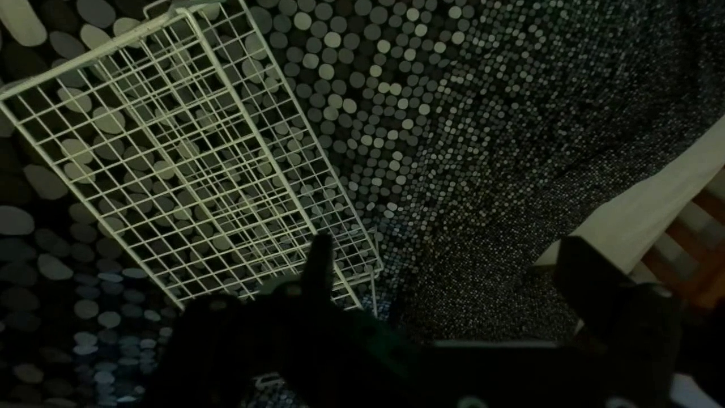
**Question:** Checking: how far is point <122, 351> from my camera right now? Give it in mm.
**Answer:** Around 1107 millimetres

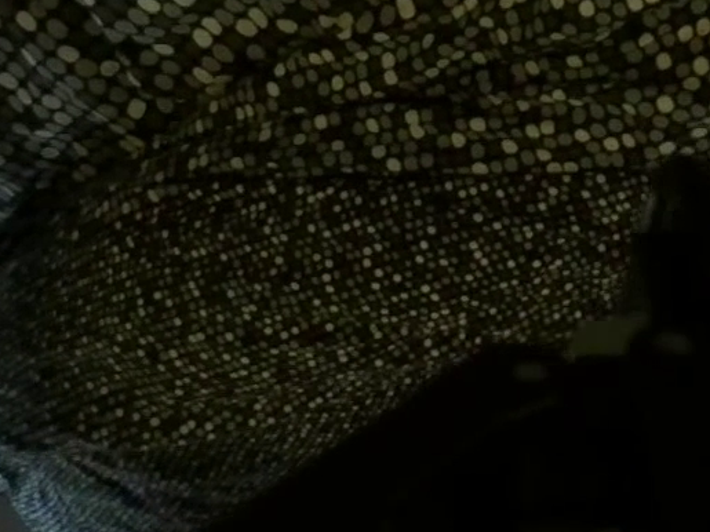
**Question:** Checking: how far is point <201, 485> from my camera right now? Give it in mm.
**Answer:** Around 779 millimetres

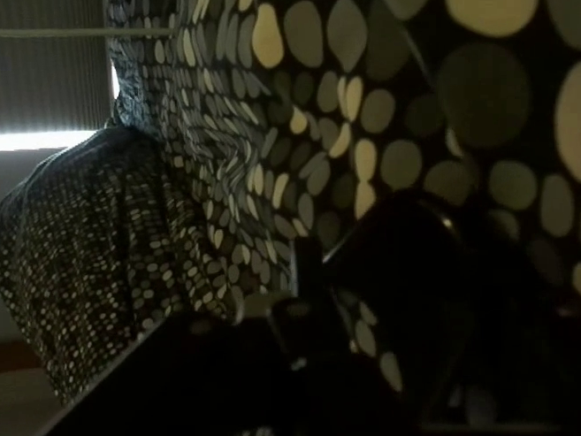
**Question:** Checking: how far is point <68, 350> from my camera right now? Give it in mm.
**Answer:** Around 477 millimetres

